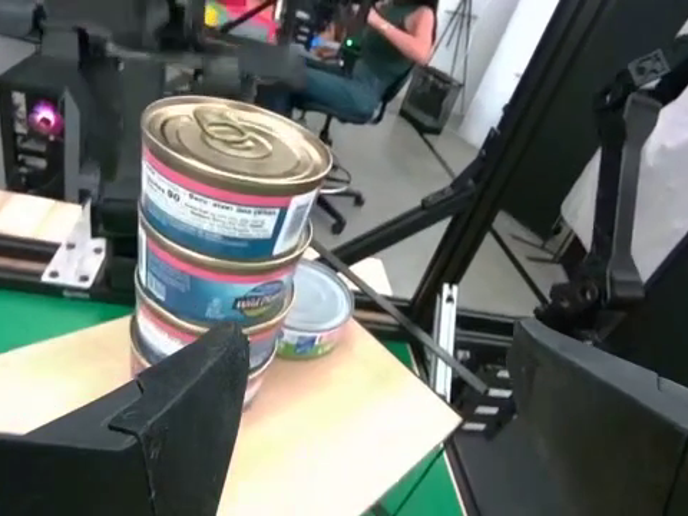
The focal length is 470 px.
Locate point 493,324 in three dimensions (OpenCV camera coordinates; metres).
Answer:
(0.224, 0.100, 0.699)

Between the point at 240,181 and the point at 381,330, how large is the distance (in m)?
0.46

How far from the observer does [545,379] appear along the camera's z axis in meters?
0.09

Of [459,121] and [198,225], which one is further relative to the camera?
[459,121]

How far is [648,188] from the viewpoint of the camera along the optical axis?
2304 millimetres

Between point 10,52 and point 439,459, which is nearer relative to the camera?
point 439,459

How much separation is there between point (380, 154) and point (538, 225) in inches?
50.23

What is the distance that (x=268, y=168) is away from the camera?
7.19 inches

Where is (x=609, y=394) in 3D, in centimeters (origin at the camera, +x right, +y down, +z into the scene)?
(4.1, 2.1, 7.1)

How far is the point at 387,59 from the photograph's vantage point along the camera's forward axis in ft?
6.95

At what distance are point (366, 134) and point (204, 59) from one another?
373.2 centimetres

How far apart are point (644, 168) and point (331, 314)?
254.7cm

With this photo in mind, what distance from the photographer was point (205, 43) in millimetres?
286

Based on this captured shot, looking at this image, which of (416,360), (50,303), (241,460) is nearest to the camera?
(241,460)

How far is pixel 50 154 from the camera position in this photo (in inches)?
71.70

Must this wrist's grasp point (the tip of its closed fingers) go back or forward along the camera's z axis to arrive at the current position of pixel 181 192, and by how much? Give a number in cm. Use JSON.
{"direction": "forward", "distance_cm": 7.0}

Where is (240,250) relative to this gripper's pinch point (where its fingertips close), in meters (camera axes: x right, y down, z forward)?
(-0.052, -0.023, 0.085)

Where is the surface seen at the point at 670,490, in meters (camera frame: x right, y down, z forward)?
(0.043, 0.031, 0.061)

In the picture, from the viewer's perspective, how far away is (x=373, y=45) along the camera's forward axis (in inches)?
80.44

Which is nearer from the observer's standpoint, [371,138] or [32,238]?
[32,238]

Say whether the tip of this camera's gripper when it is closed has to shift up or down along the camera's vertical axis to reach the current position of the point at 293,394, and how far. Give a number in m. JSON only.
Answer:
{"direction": "down", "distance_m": 0.072}

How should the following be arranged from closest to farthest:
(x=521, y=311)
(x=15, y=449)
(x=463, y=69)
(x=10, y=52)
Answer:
(x=15, y=449) → (x=521, y=311) → (x=10, y=52) → (x=463, y=69)

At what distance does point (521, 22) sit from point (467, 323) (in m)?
4.10

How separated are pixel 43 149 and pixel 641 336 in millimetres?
2730

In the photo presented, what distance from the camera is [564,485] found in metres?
0.08

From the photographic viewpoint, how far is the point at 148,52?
28.4 cm

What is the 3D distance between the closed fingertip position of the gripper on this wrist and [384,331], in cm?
51.2
